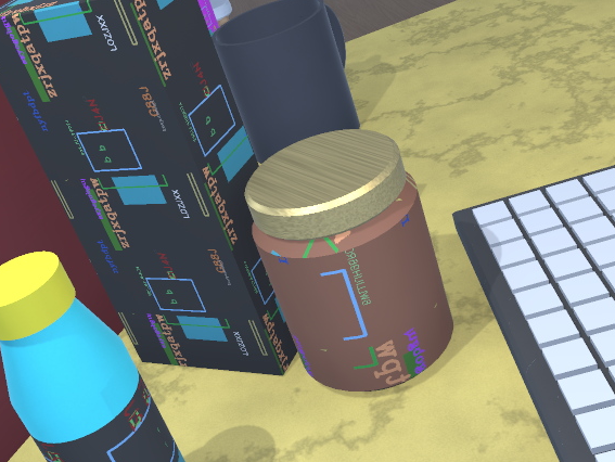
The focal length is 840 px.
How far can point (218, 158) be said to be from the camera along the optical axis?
35.1 centimetres

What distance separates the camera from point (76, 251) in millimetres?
439

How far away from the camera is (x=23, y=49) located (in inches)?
13.34

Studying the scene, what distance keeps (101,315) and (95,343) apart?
184 millimetres

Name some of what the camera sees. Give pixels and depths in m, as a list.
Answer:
- box (144, 158): 0.348 m
- jar (350, 259): 0.328 m
- bottle (87, 405): 0.273 m
- mug (286, 73): 0.543 m

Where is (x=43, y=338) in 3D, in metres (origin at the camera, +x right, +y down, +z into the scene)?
(-0.084, 0.034, 0.266)

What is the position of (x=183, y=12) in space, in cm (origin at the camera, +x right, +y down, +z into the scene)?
(-4.9, -8.7, 33.1)

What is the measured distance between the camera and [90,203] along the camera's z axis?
379 millimetres

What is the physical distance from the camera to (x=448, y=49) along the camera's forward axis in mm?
672

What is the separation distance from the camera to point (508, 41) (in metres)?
0.649

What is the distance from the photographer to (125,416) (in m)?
0.284

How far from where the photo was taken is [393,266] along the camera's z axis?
33.6cm
